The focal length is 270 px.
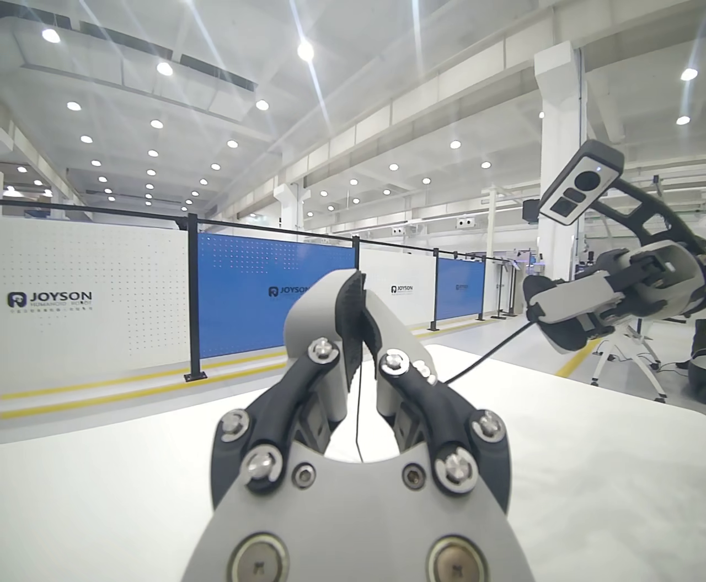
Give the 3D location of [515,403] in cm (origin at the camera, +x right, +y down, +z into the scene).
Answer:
(27.1, 19.2, 44.4)

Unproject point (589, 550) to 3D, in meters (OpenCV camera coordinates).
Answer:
(0.193, 0.216, 0.186)

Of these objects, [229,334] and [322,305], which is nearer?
[322,305]

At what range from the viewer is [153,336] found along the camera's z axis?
1700 millimetres

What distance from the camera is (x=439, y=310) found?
3.579 meters

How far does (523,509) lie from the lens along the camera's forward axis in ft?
0.778

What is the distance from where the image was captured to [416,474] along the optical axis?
0.057 m

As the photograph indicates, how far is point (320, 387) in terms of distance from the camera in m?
0.081

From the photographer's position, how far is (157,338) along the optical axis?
1.719 meters

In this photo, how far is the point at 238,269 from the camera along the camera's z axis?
2.086 metres

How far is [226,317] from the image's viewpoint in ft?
6.723

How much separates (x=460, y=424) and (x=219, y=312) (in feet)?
7.356

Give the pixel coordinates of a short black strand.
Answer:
(357, 427)

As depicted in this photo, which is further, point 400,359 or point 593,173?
point 593,173

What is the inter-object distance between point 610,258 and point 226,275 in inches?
87.35

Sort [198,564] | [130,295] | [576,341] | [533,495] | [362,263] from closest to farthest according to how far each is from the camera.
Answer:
[198,564]
[576,341]
[533,495]
[130,295]
[362,263]

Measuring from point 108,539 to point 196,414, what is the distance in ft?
0.683

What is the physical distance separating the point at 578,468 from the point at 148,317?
2141mm
